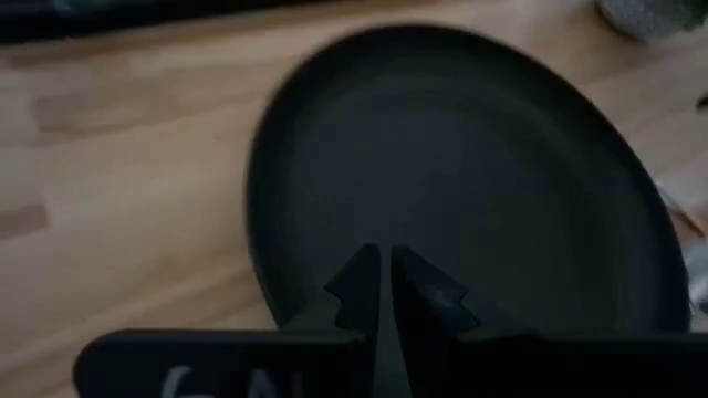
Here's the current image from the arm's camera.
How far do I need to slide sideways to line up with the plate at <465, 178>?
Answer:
5.9 cm right
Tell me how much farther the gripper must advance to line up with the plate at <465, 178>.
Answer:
12.4 cm
